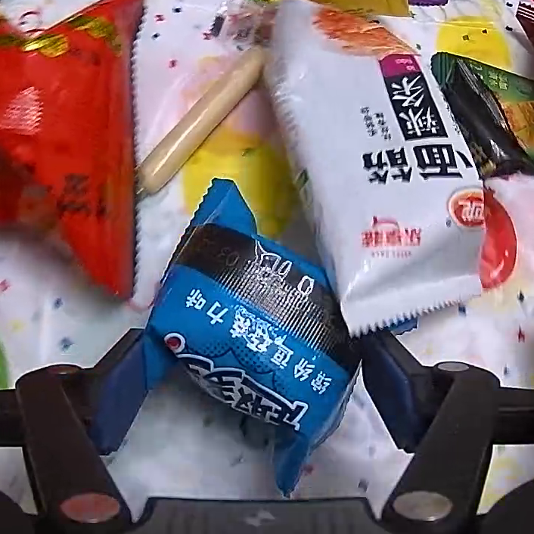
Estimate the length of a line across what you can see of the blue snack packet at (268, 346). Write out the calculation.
Real size ≈ 5.9 cm
Edge pixels: (168, 267), (344, 406)
Apparent size = sqrt((344 - 168)^2 + (406 - 267)^2) = 224 px
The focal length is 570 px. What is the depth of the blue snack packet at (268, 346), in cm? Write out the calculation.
Depth = focal length * real size / apparent size = 570 * 5.9 / 224 = 15.0 cm
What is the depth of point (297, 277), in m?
0.145
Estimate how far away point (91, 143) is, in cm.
16.9
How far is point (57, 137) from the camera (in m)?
0.159
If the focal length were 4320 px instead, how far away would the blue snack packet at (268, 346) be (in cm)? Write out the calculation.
Depth = focal length * real size / apparent size = 4320 * 5.9 / 224 = 113.8 cm
